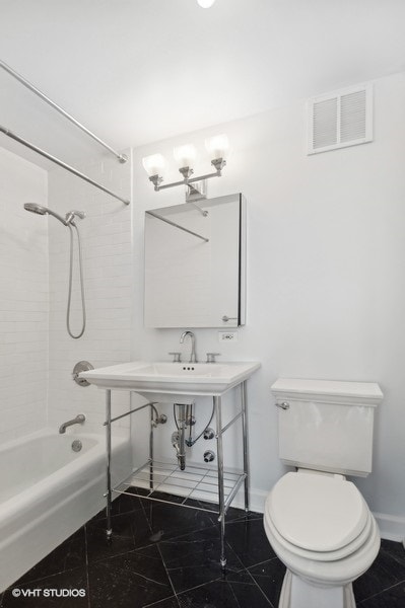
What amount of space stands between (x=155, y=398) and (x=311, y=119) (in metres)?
1.76

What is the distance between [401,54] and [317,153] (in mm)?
542

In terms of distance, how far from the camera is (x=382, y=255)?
5.50 feet

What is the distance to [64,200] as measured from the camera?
2.53 metres

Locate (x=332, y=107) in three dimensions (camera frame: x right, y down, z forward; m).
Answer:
(0.71, -1.08, 1.79)

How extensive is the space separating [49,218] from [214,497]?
233 centimetres

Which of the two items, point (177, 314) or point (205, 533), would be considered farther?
point (177, 314)

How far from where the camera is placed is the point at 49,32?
55.3 inches

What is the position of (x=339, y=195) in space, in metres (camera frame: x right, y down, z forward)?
(0.74, -0.59, 1.77)

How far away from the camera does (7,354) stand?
226cm

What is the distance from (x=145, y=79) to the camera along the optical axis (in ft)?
5.53

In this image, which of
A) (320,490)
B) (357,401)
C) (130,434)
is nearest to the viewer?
(320,490)

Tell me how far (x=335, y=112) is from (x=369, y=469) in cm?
182

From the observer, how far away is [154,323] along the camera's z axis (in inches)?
84.5

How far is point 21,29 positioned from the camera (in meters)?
1.39

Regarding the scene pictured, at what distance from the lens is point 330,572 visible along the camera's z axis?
0.97 meters

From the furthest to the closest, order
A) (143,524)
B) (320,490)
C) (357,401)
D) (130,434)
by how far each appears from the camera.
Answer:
(130,434)
(143,524)
(357,401)
(320,490)

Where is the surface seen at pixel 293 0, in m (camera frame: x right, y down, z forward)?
(0.36, -1.20, 1.29)

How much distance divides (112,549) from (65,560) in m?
0.21

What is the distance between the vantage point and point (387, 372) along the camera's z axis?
1.65 metres

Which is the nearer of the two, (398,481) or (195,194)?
(398,481)

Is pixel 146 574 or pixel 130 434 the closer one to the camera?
pixel 146 574

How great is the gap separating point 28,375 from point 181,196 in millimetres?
1698
